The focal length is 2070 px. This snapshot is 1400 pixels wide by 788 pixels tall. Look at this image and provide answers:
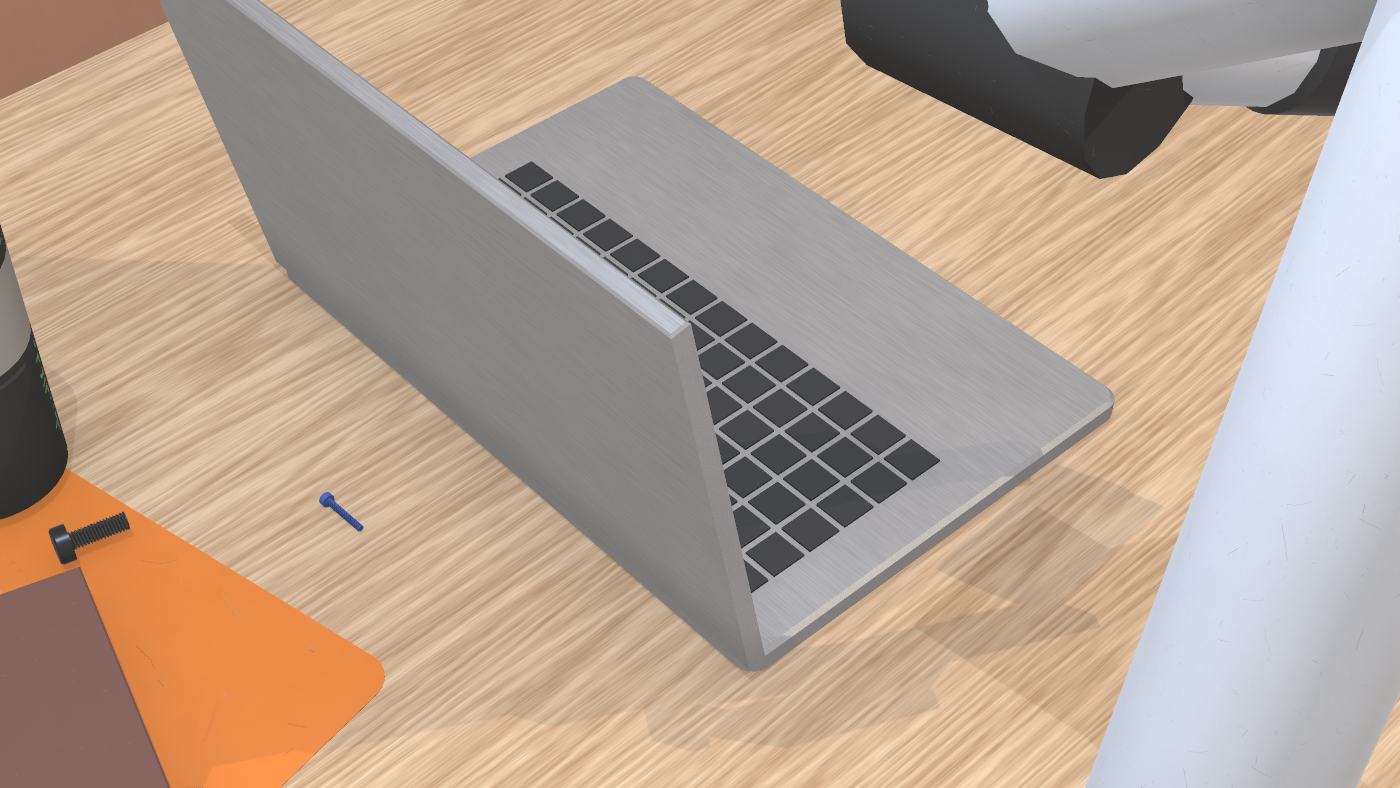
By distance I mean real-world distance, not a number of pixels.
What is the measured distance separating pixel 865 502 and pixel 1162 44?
39.5 centimetres

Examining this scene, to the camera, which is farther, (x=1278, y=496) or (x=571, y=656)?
(x=571, y=656)

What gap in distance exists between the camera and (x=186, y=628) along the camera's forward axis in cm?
78.5

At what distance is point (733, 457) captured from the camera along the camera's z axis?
0.834 meters

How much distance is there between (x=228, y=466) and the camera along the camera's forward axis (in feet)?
2.780

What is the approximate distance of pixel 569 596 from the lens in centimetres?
79.8

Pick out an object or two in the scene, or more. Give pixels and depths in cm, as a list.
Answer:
- laptop (608,377): 67.8 cm

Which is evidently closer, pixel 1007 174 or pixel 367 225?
pixel 367 225

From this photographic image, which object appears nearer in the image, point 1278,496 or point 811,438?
point 1278,496

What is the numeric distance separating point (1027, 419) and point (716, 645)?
0.171 m

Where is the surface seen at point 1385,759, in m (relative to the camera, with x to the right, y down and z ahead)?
(0.247, 0.131, 0.743)

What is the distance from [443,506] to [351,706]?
0.339 ft

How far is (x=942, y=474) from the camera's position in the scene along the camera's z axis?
2.717 ft

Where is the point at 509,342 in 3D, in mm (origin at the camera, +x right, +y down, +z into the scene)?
(-68, -18, 737)

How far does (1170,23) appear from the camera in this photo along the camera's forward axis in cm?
42.9

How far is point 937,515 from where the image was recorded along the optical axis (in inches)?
31.97

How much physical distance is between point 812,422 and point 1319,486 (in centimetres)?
47.5

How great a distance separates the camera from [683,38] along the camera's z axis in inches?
42.06
